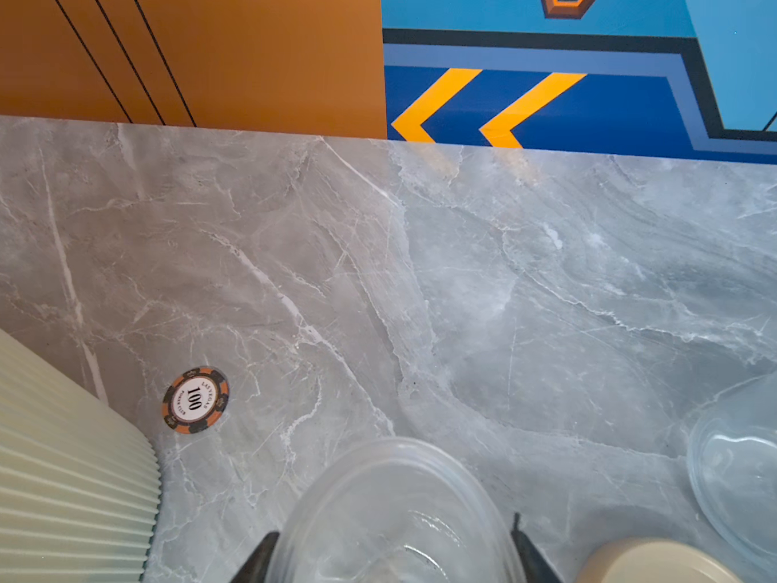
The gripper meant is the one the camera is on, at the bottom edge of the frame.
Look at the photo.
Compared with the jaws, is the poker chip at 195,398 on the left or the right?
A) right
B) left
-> B
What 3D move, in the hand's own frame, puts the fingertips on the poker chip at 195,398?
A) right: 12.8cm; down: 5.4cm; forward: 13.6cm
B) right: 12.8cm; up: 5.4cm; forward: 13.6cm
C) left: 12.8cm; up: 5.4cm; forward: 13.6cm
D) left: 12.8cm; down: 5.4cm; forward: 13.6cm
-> D
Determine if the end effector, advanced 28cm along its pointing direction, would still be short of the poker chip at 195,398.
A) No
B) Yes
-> A
